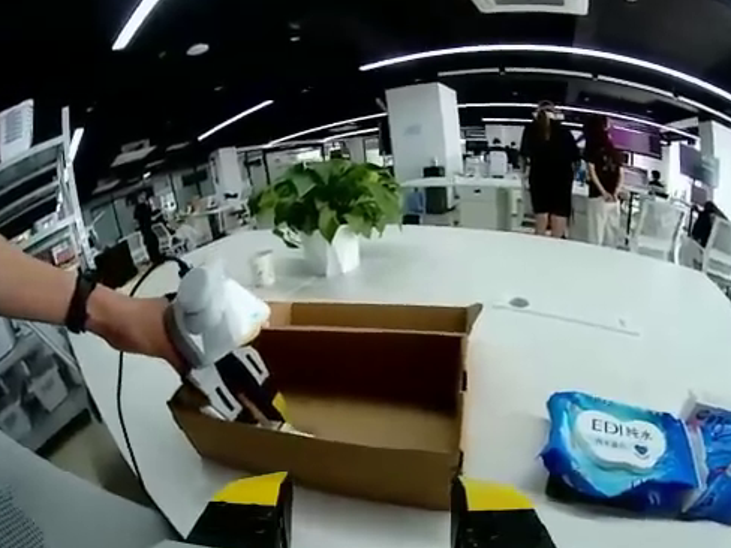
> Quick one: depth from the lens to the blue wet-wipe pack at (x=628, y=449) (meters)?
0.180 meters
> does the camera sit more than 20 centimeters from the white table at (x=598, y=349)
Yes
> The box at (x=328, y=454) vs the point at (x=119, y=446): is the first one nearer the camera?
Yes
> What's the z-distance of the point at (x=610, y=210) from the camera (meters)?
2.162 meters
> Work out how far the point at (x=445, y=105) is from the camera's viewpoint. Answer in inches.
200.6 inches
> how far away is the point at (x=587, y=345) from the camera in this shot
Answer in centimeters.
39.9 centimeters
